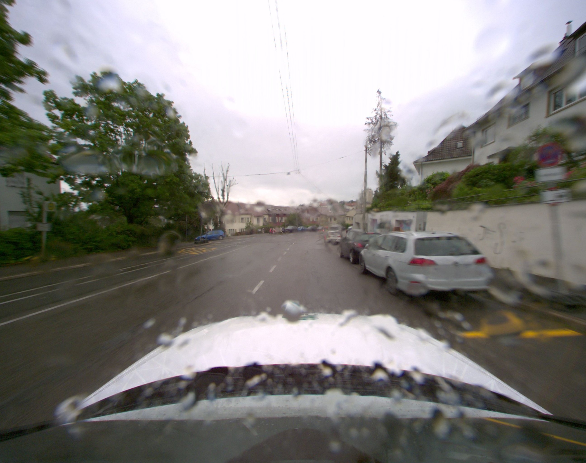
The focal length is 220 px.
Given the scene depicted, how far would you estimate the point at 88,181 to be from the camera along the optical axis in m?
15.9

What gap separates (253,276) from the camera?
7326 mm

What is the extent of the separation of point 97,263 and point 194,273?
524 cm

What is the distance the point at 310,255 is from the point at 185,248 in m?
9.78

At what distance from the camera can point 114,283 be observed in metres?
6.33

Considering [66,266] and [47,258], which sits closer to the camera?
[66,266]

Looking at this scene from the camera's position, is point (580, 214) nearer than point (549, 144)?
No

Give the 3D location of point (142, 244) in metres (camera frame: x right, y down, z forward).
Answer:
(-10.87, 0.99, 15.42)

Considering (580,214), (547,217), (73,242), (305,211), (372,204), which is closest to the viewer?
(580,214)

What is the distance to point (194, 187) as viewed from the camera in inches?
701

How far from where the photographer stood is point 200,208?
57.8 feet

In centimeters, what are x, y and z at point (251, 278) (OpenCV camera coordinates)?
(-144, 152, 696)

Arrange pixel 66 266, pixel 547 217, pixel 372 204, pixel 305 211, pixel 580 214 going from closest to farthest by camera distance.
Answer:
1. pixel 580 214
2. pixel 547 217
3. pixel 66 266
4. pixel 372 204
5. pixel 305 211

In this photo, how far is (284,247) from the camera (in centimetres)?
1835

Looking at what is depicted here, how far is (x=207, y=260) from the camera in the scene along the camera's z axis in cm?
1068

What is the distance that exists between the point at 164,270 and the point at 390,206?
16.9m

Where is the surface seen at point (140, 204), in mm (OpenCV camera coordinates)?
(-12427, -2000, 17378)

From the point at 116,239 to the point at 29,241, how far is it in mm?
3728

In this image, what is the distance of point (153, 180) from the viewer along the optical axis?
1490cm

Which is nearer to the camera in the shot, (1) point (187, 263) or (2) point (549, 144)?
(2) point (549, 144)

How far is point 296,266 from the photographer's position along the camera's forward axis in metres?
9.43

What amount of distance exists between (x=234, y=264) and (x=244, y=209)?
52687 millimetres

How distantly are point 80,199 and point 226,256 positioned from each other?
9364mm
